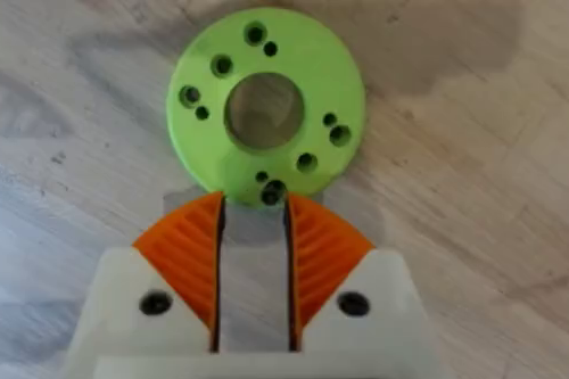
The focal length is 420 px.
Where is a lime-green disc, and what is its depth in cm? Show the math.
Pixel: (265, 40)
Edges: (170, 129), (361, 81)
Apparent size = √((361 − 170)² + (129 − 81)²) = 197 px
Real size ≈ 8.8 cm
Distance from the camera = focal length × real size ÷ apparent size = 420 × 8.8 ÷ 197 = 18.8 cm
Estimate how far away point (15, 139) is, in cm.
21.1
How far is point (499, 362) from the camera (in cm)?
25.8
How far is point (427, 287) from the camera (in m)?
0.241
